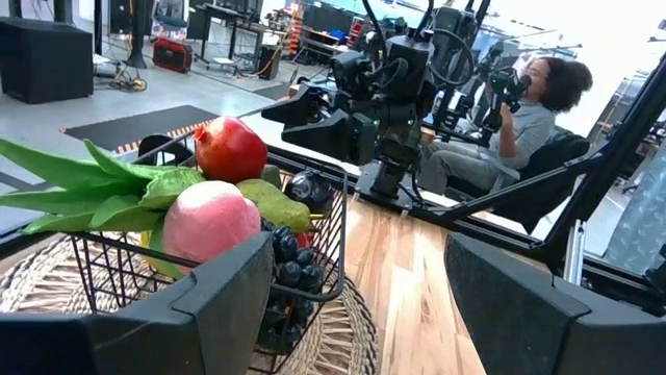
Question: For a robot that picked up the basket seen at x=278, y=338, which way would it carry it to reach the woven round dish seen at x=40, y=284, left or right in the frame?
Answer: Left.

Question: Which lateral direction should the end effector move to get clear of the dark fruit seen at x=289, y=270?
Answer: Right.

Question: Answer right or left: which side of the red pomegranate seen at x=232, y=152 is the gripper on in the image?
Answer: Right.

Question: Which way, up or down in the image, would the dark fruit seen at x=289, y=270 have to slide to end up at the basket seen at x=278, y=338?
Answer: Down.

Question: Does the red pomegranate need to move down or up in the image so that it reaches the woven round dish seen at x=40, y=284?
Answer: Down.

